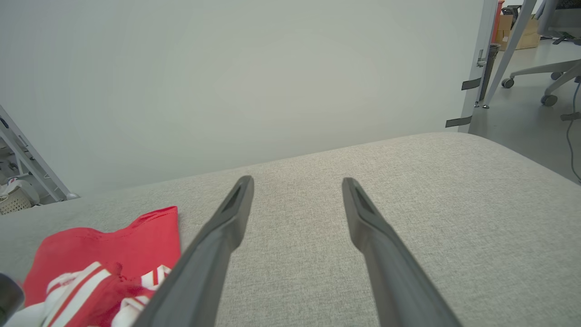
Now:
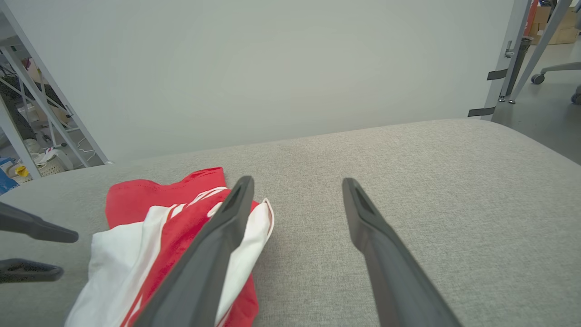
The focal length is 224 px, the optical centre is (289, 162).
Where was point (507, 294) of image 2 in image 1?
out of view
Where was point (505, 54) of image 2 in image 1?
[478, 63]
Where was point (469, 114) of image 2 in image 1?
[446, 125]
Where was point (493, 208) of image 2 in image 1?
[484, 244]
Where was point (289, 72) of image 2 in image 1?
[258, 91]
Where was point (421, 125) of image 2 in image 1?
[398, 142]
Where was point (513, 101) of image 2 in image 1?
[486, 106]
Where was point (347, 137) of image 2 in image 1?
[321, 160]
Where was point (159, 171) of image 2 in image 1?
[110, 212]
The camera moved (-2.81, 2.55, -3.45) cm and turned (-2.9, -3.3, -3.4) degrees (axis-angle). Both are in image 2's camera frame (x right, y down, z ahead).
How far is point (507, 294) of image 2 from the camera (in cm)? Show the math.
In image 1: out of view, so can't triangulate
Depth: about 15.0 cm
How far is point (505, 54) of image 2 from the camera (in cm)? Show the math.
In image 1: (478, 63)
Lens distortion: too large to triangulate
Depth: about 45.7 cm
